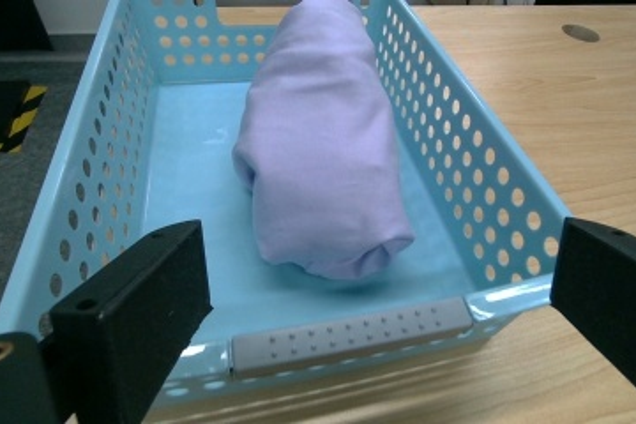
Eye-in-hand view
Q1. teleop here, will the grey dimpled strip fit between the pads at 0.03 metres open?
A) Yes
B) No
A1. A)

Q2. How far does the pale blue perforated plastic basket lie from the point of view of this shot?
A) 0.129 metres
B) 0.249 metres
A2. B)

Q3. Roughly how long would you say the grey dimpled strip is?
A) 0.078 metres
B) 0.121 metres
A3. A)

